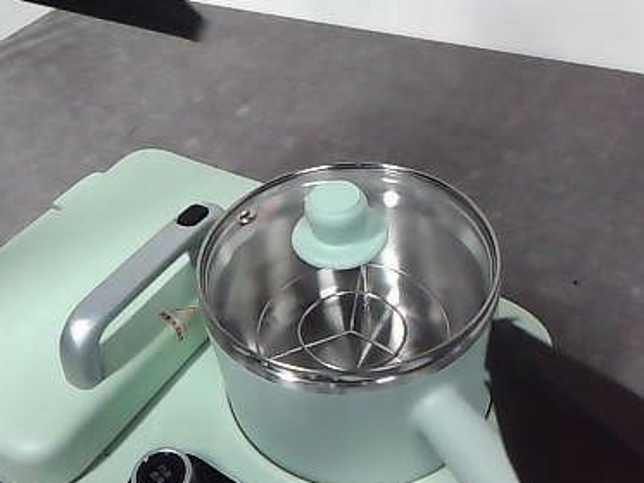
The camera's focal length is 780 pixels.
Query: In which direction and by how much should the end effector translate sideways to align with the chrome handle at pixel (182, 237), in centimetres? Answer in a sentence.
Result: To line the gripper up with the chrome handle at pixel (182, 237), it needs to move 2.2 centimetres left.
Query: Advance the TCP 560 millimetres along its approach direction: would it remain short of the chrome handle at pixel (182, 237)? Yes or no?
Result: no
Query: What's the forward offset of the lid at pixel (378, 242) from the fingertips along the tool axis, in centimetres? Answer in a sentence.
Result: The along-axis distance from the fingertips to the lid at pixel (378, 242) works out to 24.8 centimetres.
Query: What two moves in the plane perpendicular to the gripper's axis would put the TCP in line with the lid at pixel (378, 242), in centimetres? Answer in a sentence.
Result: To center the lid at pixel (378, 242) on the tool axis, the gripper moves 8.1 centimetres right and 10.9 centimetres down.
